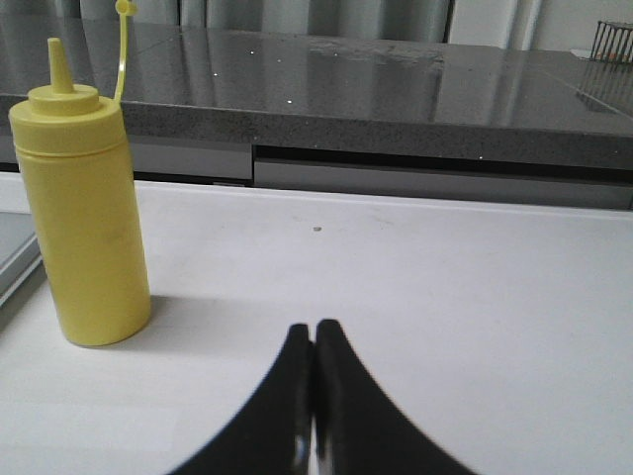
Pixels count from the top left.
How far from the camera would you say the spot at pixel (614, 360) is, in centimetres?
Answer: Its depth is about 36 centimetres.
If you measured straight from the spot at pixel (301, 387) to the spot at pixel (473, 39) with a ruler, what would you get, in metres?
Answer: Somewhere around 1.15 metres.
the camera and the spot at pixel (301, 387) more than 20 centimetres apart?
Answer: No.
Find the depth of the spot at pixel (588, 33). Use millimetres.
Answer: Estimated at 1073 millimetres.
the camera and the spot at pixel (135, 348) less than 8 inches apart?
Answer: No.
